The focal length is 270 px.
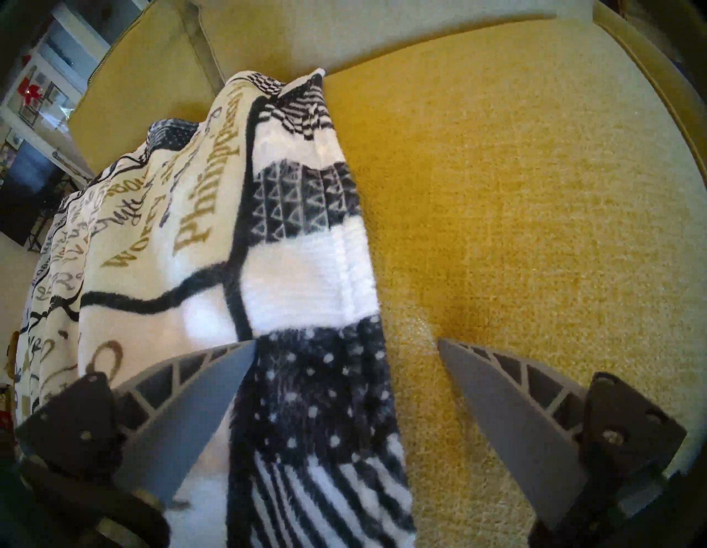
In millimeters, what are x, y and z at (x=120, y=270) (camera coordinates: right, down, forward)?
(-169, 0, 178)

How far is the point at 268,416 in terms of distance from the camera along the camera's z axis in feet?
0.312

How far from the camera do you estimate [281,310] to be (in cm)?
11.2

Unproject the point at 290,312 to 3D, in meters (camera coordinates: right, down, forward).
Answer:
(-0.024, 0.017, 0.111)

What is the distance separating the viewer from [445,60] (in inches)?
8.40

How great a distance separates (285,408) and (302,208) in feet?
0.302

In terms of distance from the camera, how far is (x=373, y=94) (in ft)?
0.732

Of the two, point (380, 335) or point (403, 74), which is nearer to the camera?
point (380, 335)

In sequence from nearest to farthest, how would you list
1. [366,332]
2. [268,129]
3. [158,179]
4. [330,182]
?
[366,332]
[330,182]
[268,129]
[158,179]

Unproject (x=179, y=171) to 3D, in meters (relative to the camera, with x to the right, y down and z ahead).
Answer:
(-0.158, -0.093, 0.234)

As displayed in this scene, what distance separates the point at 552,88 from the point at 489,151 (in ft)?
0.275

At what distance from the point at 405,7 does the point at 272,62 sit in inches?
8.50

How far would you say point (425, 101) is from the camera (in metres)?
0.186

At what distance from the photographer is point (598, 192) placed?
0.107 meters

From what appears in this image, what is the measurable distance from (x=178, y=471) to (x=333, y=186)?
13.5 centimetres

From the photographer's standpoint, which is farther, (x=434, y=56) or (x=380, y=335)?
(x=434, y=56)

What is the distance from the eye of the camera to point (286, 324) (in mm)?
108

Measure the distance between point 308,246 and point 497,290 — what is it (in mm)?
86

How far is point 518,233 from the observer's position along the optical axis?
0.115 m

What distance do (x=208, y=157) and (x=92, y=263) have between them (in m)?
0.126

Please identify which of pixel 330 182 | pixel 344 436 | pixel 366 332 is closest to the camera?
pixel 344 436

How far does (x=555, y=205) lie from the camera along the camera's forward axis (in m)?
0.112

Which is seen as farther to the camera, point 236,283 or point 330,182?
point 330,182
